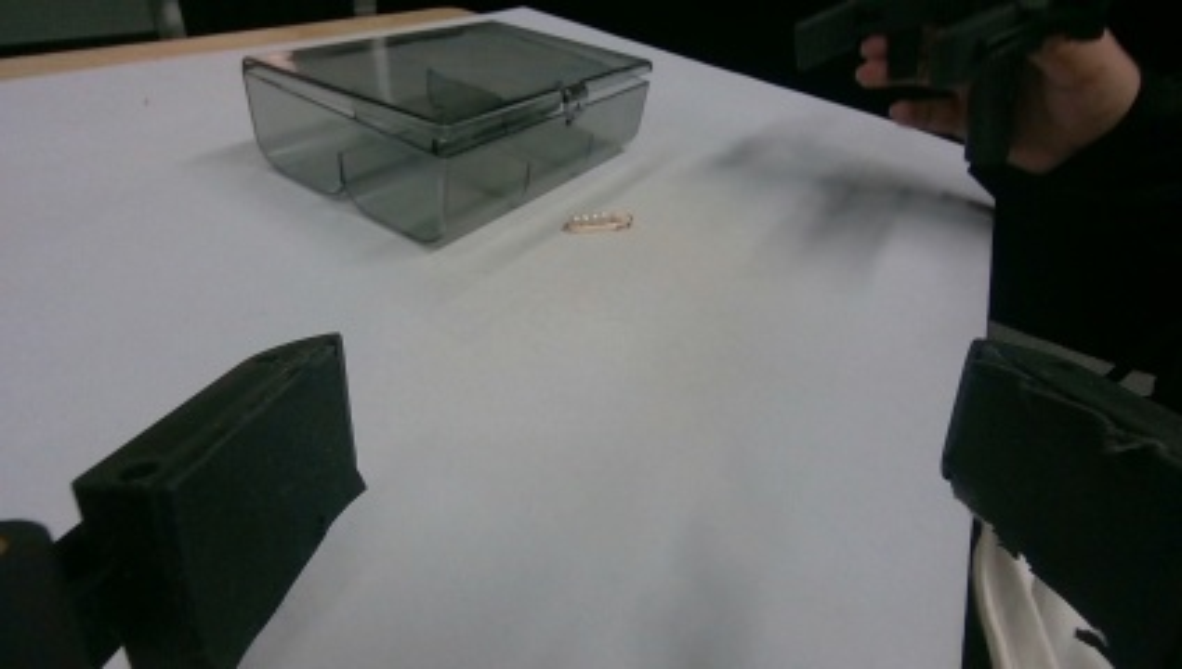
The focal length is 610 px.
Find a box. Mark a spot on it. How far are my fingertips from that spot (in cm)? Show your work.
Where the fingertips would meet: pixel (642, 375), depth: about 11.4 cm
Box: pixel (436, 121), depth: about 23.9 cm
Ahead = object depth - fingertip depth = 23.9 - 11.4 = 12.5 cm
Right of the fingertips: about -7.1 cm
Down from the fingertips: about -9.2 cm
Total distance = sqrt(ahead^2 + right^2 + down^2) = sqrt(12.5^2 + (-7.1)^2 + (-9.2)^2) = 17.1 cm
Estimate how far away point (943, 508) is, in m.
0.196
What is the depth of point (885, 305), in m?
0.292
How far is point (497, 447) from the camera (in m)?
0.186
